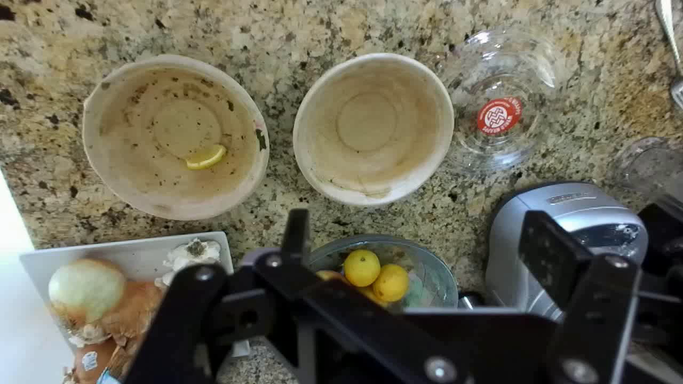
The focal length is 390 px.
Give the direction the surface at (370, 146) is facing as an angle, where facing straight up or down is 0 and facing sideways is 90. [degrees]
2
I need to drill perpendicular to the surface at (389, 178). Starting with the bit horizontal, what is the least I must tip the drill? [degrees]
28
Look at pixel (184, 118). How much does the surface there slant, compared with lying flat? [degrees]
2
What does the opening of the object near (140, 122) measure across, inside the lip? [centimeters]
18.9
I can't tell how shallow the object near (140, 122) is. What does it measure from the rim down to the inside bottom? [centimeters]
5.9
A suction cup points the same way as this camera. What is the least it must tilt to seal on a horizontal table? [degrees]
30
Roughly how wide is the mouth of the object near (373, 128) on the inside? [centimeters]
18.9
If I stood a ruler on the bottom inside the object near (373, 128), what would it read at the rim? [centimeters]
5.7
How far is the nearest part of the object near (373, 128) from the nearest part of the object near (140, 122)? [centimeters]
3.1
